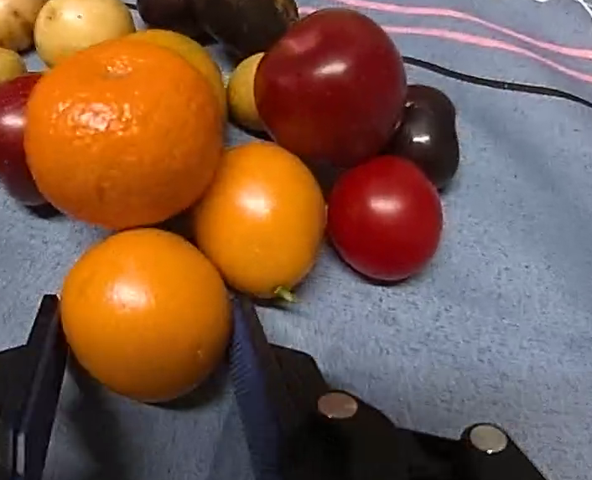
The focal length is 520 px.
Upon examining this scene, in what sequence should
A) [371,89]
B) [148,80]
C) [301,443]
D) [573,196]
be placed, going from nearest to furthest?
[301,443] → [148,80] → [371,89] → [573,196]

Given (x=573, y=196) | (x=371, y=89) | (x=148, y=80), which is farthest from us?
(x=573, y=196)

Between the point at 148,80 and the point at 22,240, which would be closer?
the point at 148,80

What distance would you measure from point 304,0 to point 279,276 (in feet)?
0.434

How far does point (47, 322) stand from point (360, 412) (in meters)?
0.066

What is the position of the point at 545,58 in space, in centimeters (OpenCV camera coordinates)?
(11.1, -7.0, 19.3)

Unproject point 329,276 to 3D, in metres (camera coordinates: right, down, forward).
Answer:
(0.009, 0.010, 0.144)

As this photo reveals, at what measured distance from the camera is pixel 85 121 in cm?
9.6

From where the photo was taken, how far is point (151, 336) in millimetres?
99

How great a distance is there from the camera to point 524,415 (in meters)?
0.129

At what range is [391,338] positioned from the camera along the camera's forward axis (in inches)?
5.41

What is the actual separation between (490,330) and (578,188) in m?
0.066

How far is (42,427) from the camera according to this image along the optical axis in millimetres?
79

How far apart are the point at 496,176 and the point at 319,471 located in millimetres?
123

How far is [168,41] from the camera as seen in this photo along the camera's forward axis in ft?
0.457

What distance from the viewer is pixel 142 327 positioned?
9.9 centimetres

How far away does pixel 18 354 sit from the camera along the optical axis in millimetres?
86

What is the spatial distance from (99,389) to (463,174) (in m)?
0.127

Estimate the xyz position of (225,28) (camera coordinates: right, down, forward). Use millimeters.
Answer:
(-21, -68, 157)

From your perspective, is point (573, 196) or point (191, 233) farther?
point (573, 196)

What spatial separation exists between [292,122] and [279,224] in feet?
0.087

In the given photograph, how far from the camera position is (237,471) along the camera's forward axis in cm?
11.6

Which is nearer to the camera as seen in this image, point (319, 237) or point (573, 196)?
point (319, 237)
